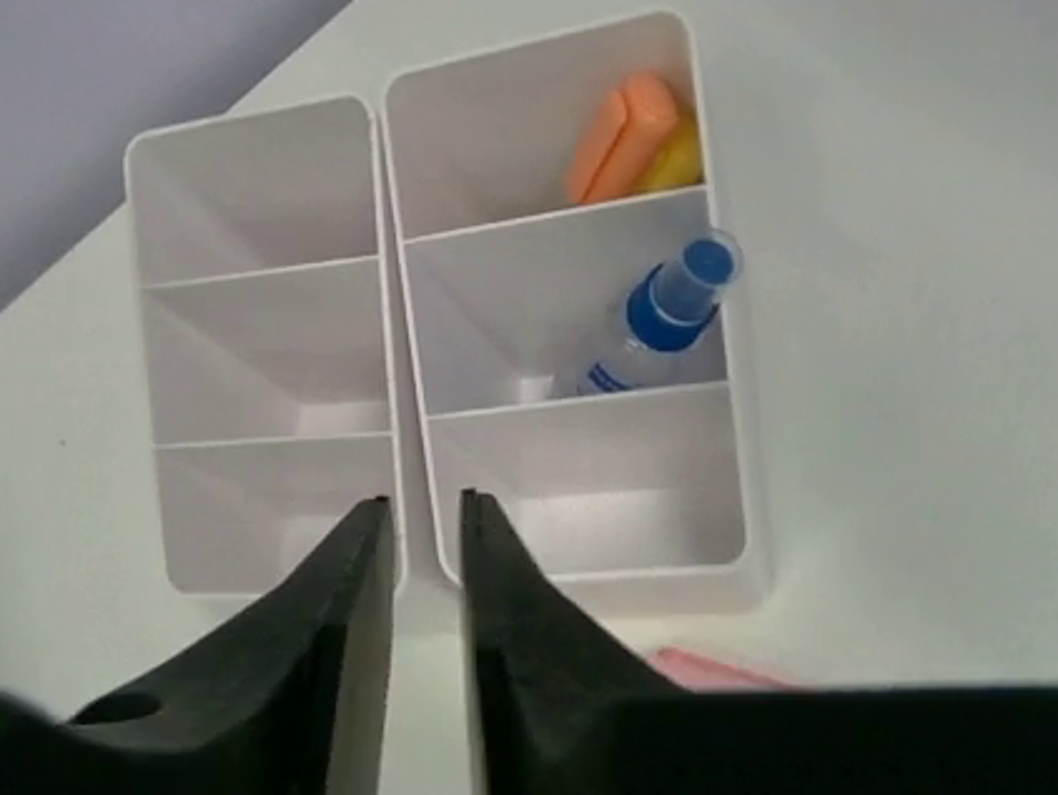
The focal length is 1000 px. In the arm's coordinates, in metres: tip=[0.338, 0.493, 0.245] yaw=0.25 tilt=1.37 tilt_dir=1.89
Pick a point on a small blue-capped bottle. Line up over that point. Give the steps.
Small blue-capped bottle: at (648, 332)
Going straight down, the gripper lands at: (679, 726)
Error right in the picture ≈ 0.019 m, ignoring height (the point only appears left of the landing spot because of the viewpoint)
Error up in the picture ≈ 0.091 m
Picture right, in the arm's axes = (cos(yaw), sin(yaw)) = (cos(0.25), sin(0.25)) = (0.969, 0.247)
Picture up, in the arm's axes = (-sin(yaw), cos(yaw)) = (-0.247, 0.969)
Move = error right * picture right + error up * picture up = 0.019 * (0.969, 0.247) + 0.091 * (-0.247, 0.969) = (-0.004, 0.093) m
Target = tip + move = (0.338, 0.493) + (-0.004, 0.093) = (0.334, 0.586) m
Distance to move = sqrt((-0.004)^2 + 0.093^2) = 0.093 m
Lined up already (within 0.02 m)? 0.093 >= 0.02, so no
